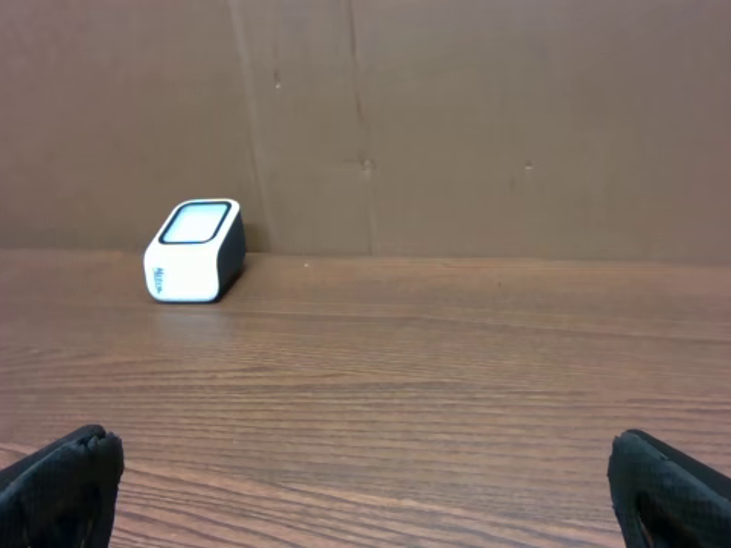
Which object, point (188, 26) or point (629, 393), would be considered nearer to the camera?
point (629, 393)

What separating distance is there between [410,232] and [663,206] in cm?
29.1

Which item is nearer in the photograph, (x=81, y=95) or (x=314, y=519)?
(x=314, y=519)

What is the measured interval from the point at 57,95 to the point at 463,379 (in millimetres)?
681

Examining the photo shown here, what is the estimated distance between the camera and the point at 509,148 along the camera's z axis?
1.830ft

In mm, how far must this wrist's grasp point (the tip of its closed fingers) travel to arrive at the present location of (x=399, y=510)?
232

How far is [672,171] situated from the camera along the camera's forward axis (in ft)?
1.72

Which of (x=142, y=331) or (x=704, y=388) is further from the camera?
(x=142, y=331)

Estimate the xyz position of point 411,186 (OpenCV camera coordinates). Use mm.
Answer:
(58, -108, 607)

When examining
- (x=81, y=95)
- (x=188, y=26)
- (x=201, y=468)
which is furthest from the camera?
(x=81, y=95)

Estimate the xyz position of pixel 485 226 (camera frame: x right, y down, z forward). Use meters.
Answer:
(0.147, -0.059, 0.605)

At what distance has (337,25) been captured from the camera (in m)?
0.55

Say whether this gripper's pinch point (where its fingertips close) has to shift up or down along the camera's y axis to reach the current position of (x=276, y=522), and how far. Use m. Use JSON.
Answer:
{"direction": "down", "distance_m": 0.116}

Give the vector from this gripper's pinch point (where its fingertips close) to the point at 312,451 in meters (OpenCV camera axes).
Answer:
(-0.038, 0.091, 0.255)

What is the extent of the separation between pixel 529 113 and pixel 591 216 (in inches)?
5.55

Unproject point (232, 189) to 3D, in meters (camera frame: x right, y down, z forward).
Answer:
(-0.181, -0.116, 0.678)

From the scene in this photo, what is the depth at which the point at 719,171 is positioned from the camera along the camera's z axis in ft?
1.68

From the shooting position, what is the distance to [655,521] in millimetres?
80

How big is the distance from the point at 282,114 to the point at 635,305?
45.5 cm

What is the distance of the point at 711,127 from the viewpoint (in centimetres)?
49.6

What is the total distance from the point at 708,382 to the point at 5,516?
44.3 cm

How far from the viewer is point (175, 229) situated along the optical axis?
23.26 inches

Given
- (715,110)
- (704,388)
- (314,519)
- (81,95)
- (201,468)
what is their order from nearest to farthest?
1. (314,519)
2. (201,468)
3. (704,388)
4. (715,110)
5. (81,95)

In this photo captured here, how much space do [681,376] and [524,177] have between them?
0.27 metres

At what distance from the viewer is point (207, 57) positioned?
606 millimetres

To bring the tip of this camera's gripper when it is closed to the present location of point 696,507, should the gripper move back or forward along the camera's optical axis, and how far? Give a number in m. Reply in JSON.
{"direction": "back", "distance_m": 0.026}

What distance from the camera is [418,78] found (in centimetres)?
55.1
